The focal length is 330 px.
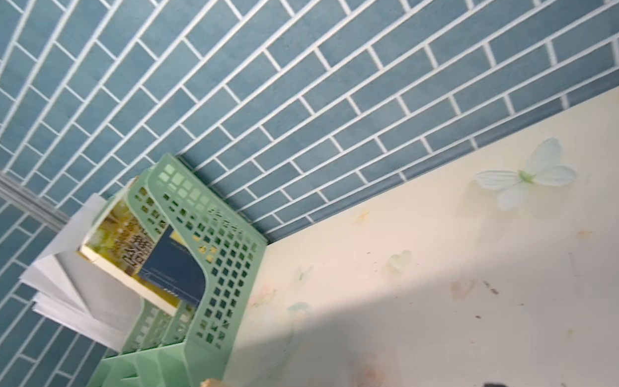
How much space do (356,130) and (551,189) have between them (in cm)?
28.0

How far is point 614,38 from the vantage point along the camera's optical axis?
42.3 cm

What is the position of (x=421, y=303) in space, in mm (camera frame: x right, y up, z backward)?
(139, -128, -411)

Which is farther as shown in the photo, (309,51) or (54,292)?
(54,292)

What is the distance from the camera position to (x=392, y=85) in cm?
50.2

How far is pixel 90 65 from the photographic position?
1.846ft

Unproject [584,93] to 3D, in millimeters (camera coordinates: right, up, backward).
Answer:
(383, 129, -470)

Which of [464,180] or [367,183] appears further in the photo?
[367,183]

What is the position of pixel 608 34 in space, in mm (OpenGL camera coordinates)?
(370, 183, -421)

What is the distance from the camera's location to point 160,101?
584mm

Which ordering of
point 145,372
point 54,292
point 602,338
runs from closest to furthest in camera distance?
point 602,338 < point 145,372 < point 54,292

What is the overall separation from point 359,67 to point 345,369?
0.39 meters

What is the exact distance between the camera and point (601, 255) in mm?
323

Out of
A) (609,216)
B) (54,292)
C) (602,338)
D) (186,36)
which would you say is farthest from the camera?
(54,292)

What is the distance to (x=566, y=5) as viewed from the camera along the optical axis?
1.342ft

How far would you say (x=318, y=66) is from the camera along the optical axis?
502 mm

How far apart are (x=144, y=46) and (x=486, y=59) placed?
0.50m

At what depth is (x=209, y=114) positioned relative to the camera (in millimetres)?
585

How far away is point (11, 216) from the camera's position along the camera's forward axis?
30.92 inches

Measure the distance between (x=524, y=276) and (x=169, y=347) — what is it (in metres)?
0.54

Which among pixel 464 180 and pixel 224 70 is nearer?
pixel 464 180

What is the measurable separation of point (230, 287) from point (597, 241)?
559 millimetres

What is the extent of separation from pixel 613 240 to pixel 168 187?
0.63 m
